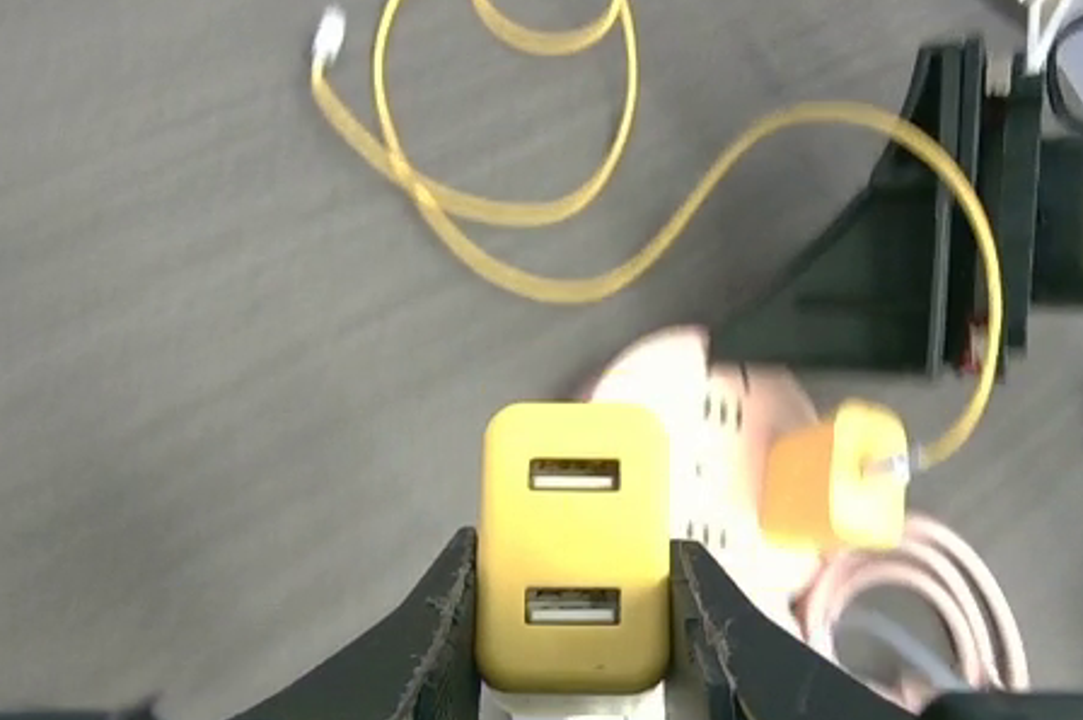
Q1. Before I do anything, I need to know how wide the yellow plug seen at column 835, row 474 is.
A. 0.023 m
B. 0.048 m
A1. B

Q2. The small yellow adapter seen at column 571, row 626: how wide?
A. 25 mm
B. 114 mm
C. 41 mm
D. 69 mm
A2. A

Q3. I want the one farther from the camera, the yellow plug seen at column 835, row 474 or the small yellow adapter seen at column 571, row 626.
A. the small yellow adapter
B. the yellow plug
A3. B

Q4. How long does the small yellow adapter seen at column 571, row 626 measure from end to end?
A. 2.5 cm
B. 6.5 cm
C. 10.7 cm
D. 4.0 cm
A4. D

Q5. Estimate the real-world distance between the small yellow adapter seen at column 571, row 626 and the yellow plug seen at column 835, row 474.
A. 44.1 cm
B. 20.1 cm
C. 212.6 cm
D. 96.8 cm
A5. B

